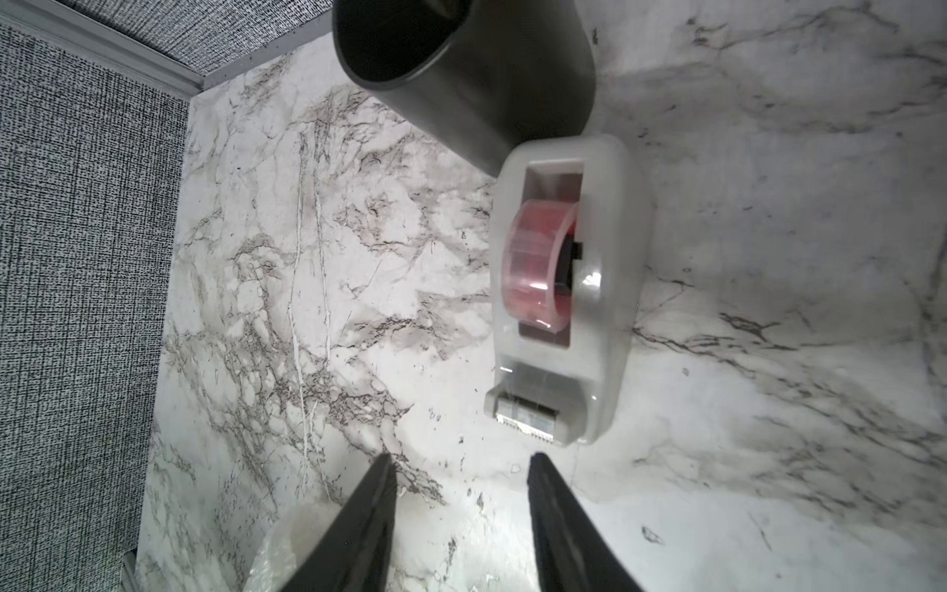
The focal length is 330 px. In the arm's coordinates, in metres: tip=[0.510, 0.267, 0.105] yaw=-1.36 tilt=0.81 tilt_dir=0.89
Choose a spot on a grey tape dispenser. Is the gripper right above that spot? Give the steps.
Grey tape dispenser: pixel (564, 287)
Going straight down, the gripper lands at: (525, 437)
Error right in the image ≈ 0.020 m
Error up in the image ≈ 0.054 m
Image right, in the arm's axes = (cos(yaw), sin(yaw)) = (cos(-1.36), sin(-1.36)) = (0.209, -0.978)
Image up, in the arm's axes = (-sin(yaw), cos(yaw)) = (0.978, 0.209)
Move = error right · image right + error up · image up = 0.020 · (0.209, -0.978) + 0.054 · (0.978, 0.209) = (0.057, -0.008) m
New position = tip + move = (0.510, 0.267) + (0.057, -0.008) = (0.567, 0.259) m
Distance to move = √(0.057² + (-0.008)²) = 0.058 m
Lined up (within 0.02 m)? 0.058 ≥ 0.02, so no
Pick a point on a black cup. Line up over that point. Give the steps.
Black cup: pixel (460, 77)
Going straight down, the gripper lands at: (525, 437)
Error right in the image ≈ -0.001 m
Error up in the image ≈ 0.116 m
Image right, in the arm's axes = (cos(yaw), sin(yaw)) = (cos(-1.36), sin(-1.36)) = (0.209, -0.978)
Image up, in the arm's axes = (-sin(yaw), cos(yaw)) = (0.978, 0.209)
Move = error right · image right + error up · image up = -0.001 · (0.209, -0.978) + 0.116 · (0.978, 0.209) = (0.113, 0.025) m
New position = tip + move = (0.510, 0.267) + (0.113, 0.025) = (0.623, 0.292) m
Distance to move = √(0.113² + 0.025²) = 0.116 m
Already lined up (within 0.02 m)? 0.116 ≥ 0.02, so no
